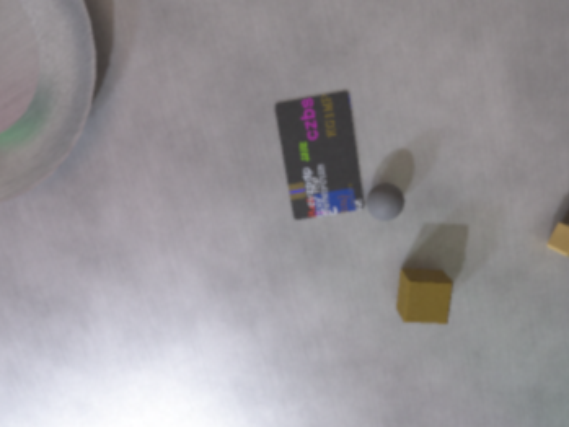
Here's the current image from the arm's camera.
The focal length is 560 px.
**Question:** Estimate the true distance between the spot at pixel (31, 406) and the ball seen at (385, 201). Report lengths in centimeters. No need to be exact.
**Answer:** 33 cm

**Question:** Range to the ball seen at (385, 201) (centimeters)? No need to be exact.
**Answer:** 39 cm

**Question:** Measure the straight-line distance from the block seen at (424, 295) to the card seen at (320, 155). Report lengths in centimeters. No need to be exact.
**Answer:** 13 cm

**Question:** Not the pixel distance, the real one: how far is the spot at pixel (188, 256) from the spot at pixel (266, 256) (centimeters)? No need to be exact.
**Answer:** 6 cm

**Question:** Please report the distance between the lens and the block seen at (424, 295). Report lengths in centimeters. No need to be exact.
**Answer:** 40 cm

